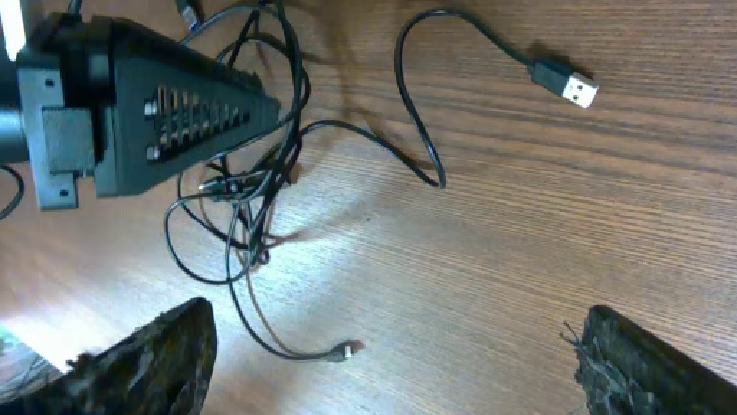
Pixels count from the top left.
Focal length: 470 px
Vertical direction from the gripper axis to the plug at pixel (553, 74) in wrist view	Up
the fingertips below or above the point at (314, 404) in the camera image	Above
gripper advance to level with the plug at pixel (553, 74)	0.140 metres
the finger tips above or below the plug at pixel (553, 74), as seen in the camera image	Below
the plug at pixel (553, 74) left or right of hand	Right
